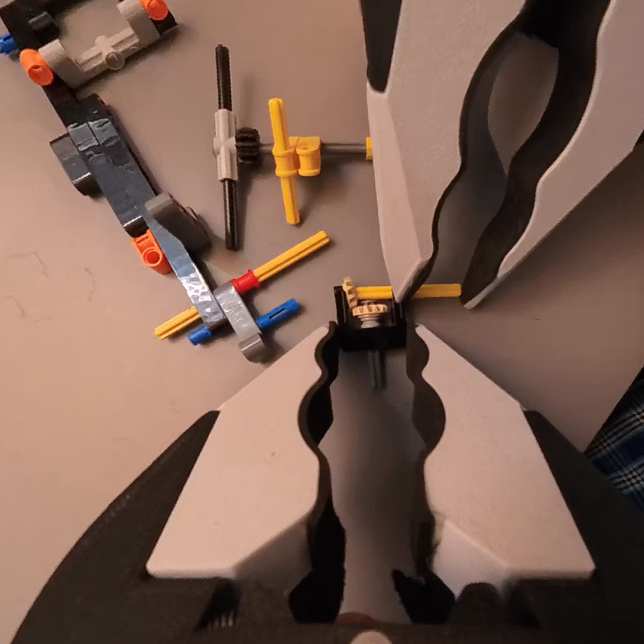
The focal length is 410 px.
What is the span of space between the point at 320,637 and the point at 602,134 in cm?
12.2

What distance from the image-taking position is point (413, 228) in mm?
116

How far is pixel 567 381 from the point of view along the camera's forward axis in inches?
5.55

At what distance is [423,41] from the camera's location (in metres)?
0.091

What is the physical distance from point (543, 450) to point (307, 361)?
6.1 centimetres

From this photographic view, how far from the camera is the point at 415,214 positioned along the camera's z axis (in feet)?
0.371

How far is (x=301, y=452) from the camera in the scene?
0.266ft

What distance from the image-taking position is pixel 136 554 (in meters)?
0.065

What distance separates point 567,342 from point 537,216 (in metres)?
0.058

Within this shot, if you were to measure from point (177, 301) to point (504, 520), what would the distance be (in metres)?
0.140

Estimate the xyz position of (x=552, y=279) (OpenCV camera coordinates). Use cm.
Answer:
(8.8, -1.5, 14.9)

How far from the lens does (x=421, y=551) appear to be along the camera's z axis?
0.071m

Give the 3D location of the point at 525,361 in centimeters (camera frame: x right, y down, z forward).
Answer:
(7.6, 1.6, 14.5)

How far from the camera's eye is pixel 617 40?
0.293ft

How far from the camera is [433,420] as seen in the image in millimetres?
93

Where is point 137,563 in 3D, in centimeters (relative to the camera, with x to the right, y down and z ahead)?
(-2.8, 3.8, 6.3)
